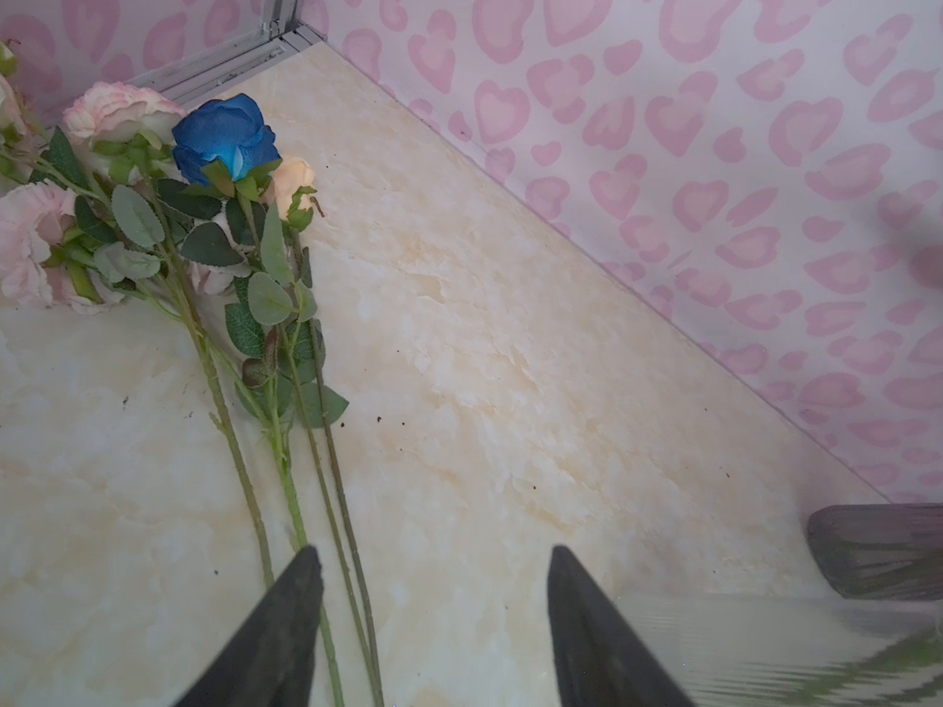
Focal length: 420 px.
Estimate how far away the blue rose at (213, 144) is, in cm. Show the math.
Physical size ≈ 6.1 cm
Endpoints: (176, 164), (263, 120)
Size in pixels = √((263 − 176)² + (164 − 120)²) = 97 px
Depth = focal length × physical size ÷ size in pixels = 420 × 6.1 ÷ 97 = 26.4 cm
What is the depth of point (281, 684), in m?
0.07
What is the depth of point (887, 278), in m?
0.50
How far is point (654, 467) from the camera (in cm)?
44.6
